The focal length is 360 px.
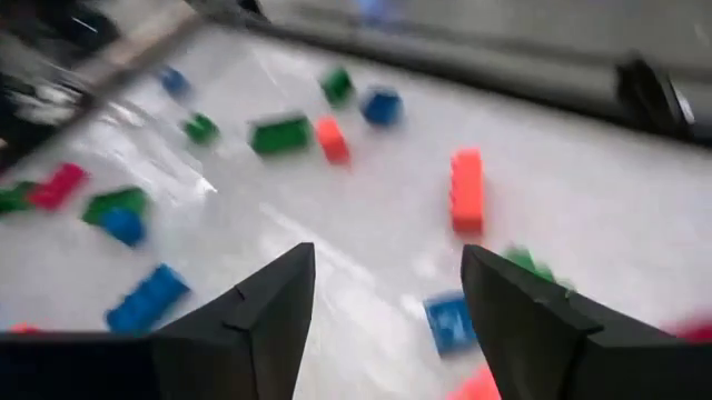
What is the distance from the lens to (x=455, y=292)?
0.27 meters

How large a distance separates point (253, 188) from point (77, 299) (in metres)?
0.20

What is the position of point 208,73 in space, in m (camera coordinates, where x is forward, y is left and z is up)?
(0.566, 0.232, 0.199)

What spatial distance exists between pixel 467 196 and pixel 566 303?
0.22 meters

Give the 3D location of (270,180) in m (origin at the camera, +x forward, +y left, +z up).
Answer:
(0.389, 0.092, 0.021)

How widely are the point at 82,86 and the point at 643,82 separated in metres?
0.76

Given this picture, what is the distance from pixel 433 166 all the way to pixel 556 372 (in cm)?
28.8

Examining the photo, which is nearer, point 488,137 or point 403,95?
point 488,137

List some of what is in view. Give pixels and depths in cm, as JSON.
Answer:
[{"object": "orange rectangular block", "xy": [467, 190], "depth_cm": 28.2}]

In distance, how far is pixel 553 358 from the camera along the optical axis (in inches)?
2.64

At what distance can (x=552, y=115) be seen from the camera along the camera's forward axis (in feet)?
1.12

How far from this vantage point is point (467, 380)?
23.3cm

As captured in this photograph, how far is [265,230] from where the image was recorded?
350 millimetres

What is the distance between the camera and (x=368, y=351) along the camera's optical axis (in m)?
0.26

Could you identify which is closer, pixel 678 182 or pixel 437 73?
pixel 678 182

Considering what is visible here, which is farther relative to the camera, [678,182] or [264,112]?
[264,112]

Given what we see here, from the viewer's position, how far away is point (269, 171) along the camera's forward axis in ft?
1.31

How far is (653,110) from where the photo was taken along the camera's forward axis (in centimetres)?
29.6
